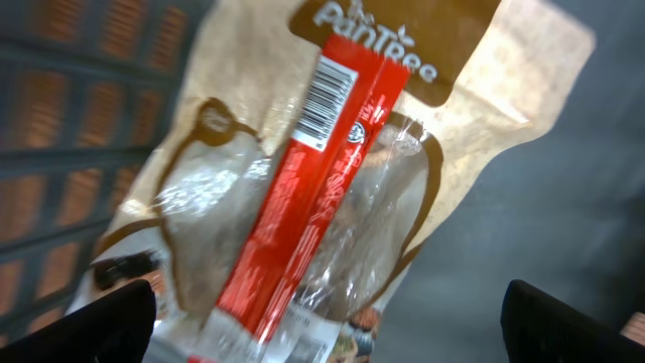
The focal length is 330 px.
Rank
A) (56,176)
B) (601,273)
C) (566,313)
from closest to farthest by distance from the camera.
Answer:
1. (566,313)
2. (56,176)
3. (601,273)

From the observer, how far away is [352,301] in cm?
15.1

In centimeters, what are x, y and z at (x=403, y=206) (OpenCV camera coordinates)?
(3.6, 1.1, 14.6)

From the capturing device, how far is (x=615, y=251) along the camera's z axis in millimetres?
150

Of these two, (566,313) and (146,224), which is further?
(146,224)

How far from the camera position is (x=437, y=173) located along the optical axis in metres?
0.143

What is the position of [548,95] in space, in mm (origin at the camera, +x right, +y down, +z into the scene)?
(92, -36, 133)

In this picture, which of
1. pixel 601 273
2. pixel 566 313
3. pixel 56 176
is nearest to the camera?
pixel 566 313

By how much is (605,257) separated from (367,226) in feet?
0.372

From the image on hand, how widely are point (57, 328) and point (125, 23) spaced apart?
110 millimetres

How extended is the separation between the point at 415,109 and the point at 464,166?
37mm

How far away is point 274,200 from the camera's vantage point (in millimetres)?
134

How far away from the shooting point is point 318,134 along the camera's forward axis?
5.00 inches

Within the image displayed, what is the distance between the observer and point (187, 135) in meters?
0.155

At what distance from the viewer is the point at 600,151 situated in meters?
0.146

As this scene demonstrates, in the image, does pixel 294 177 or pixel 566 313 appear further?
pixel 294 177

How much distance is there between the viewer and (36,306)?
0.466 ft

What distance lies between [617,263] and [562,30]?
0.108 meters

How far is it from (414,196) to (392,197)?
10mm

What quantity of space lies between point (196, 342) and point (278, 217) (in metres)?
0.073

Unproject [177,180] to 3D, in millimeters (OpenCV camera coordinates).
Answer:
(-70, -1, 158)

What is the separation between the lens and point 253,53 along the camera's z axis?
0.462 ft

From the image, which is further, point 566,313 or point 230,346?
point 230,346
